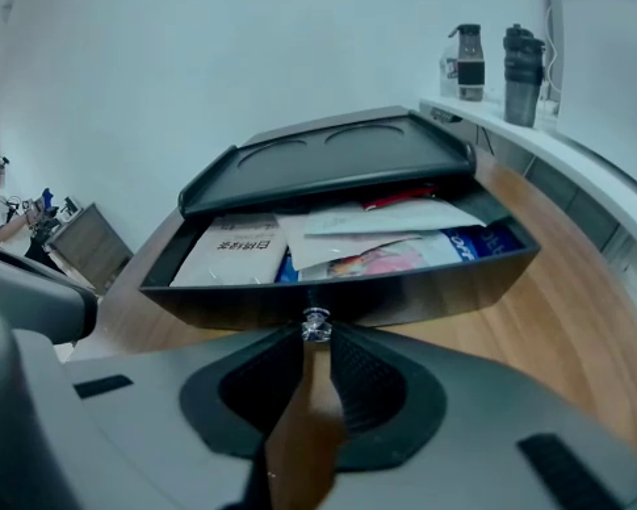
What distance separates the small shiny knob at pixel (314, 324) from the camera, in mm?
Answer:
116 millimetres.
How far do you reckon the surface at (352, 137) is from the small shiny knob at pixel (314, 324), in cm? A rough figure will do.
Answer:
18 centimetres.
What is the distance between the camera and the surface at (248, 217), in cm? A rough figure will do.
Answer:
17 centimetres.
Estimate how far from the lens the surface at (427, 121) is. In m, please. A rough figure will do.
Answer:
0.15 metres.
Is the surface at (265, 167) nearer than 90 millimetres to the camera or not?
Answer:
No.
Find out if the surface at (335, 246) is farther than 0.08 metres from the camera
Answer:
Yes.
